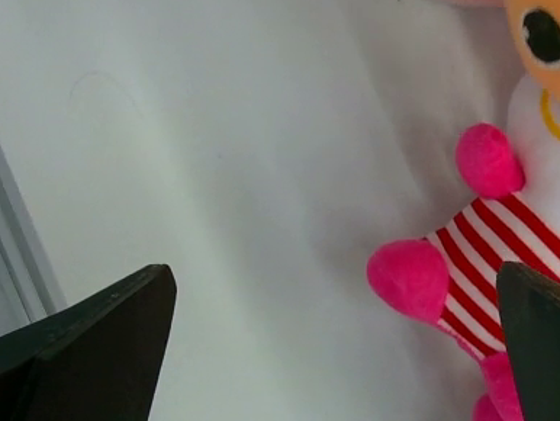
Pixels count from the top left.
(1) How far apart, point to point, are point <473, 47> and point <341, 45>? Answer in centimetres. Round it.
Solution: Roughly 7 centimetres.
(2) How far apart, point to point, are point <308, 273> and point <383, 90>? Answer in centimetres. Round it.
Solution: Roughly 12 centimetres.
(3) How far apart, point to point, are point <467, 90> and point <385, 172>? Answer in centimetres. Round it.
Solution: Roughly 6 centimetres.
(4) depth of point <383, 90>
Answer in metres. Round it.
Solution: It's 0.32 metres away.
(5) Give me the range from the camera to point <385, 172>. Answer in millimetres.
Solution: Maybe 322 millimetres.
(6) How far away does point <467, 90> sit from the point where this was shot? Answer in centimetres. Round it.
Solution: Approximately 31 centimetres.
